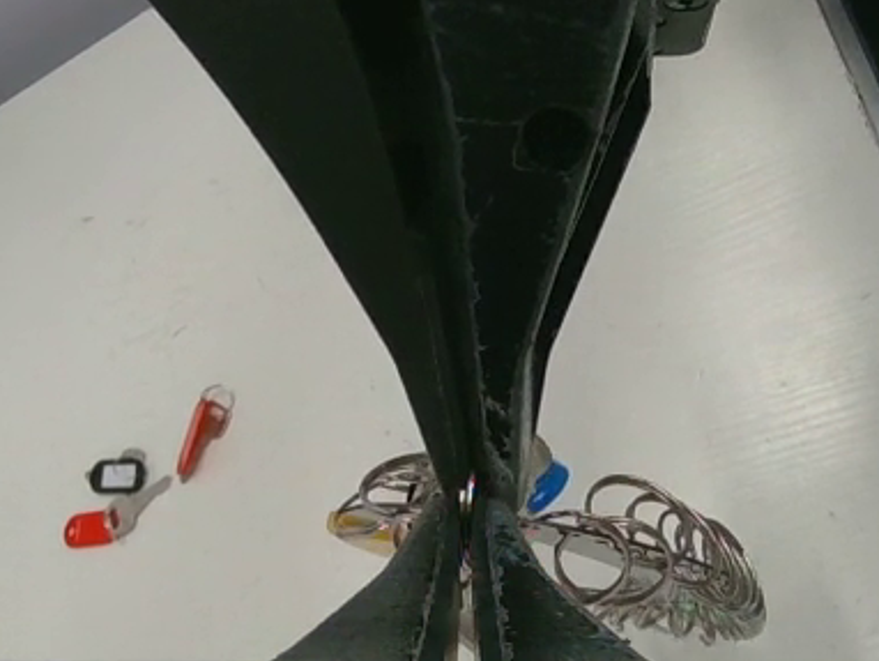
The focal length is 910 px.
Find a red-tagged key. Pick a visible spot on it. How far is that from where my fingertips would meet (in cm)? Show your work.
Where the fingertips would meet: pixel (473, 519), depth ≈ 14.9 cm
Red-tagged key: pixel (212, 411), depth ≈ 54.4 cm
Ahead = object depth - fingertip depth = 54.4 - 14.9 = 39.5 cm
Right of the fingertips ≈ -15.7 cm
Down from the fingertips ≈ -1.7 cm
Distance = √(ahead² + right² + down²) = √(39.5² + (-15.7)² + (-1.7)²) = 42.5 cm
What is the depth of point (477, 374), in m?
0.132
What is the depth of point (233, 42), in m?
0.090
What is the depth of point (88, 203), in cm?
66.6
